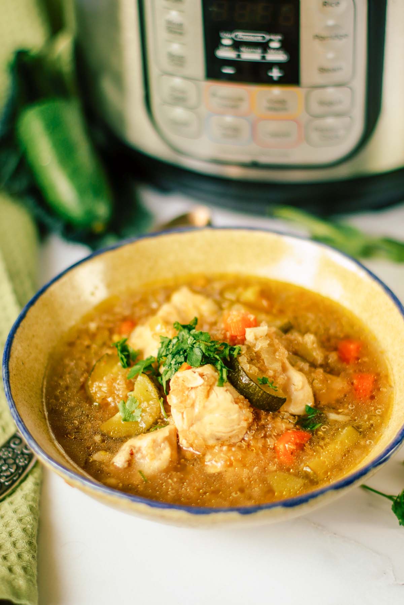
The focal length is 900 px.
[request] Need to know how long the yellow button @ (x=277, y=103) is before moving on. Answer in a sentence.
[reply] It measures roughly 1.0 inches.
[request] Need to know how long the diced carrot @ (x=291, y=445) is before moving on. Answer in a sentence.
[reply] It measures roughly 0.6 inches.
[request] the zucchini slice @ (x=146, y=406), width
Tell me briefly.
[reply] About 1.0 inches.
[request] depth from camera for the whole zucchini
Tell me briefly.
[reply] Close to 21.4 inches.
